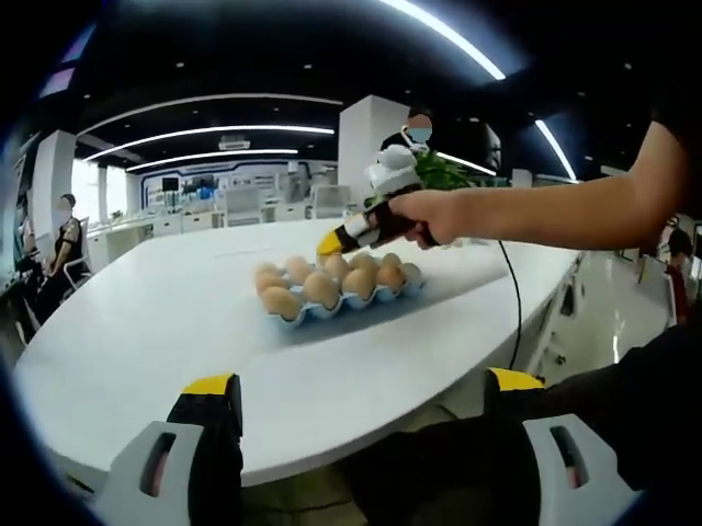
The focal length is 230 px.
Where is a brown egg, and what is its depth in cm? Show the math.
Position in the image: (359, 282)
Endpoints: (346, 276), (373, 287)
Size in the image = sqrt((373 - 346)**2 + (287 - 276)**2) = 29 px
Physical size ~ 3.7 cm
Distance from the camera = focal length * physical size / size in the image = 230 * 3.7 / 29 = 29.3 cm
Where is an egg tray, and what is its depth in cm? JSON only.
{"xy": [349, 301], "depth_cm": 29.3}
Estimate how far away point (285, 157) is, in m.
6.45
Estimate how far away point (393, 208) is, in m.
0.31
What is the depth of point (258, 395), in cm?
16.9
